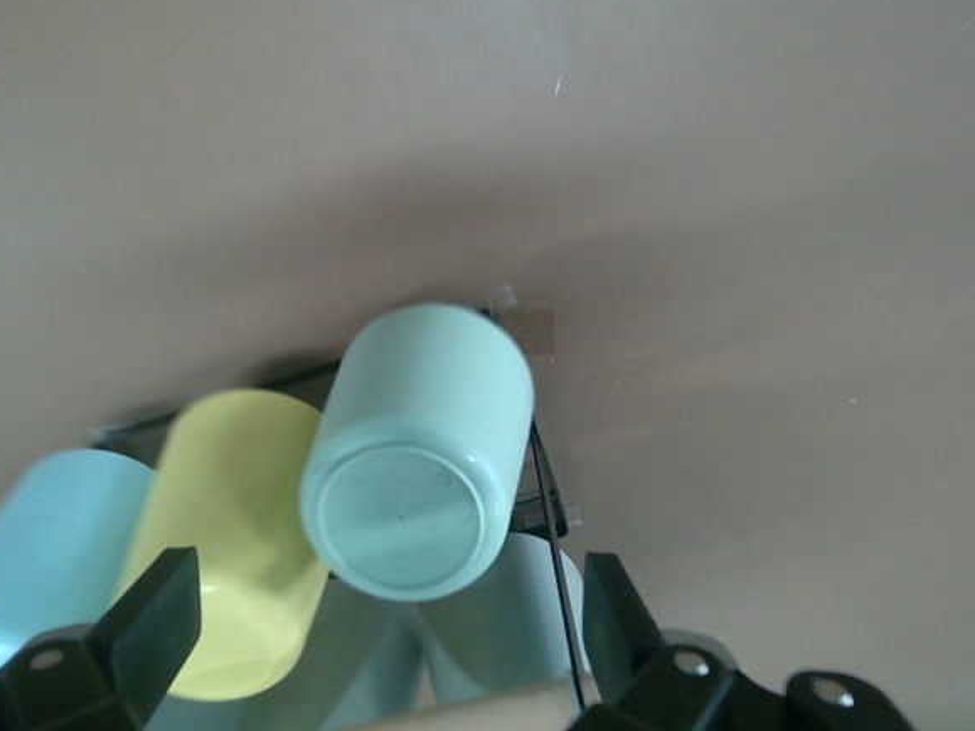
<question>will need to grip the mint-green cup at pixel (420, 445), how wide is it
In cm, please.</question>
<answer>5.9 cm</answer>
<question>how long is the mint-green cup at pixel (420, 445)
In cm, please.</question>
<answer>9.1 cm</answer>
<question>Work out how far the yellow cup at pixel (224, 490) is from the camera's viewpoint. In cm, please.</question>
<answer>20.7 cm</answer>
